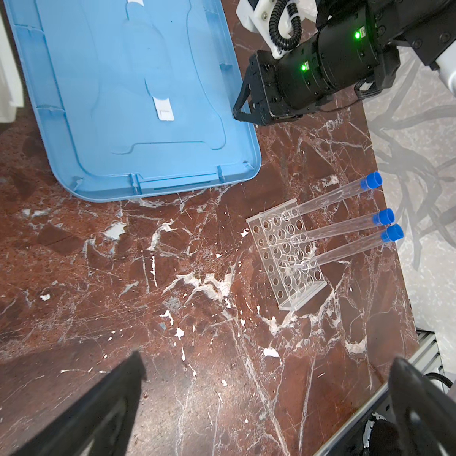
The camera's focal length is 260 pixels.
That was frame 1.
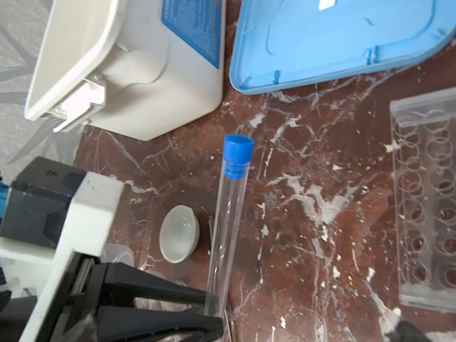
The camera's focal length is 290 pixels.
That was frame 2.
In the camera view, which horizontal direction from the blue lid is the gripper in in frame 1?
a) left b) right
b
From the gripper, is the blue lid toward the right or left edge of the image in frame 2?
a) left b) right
b
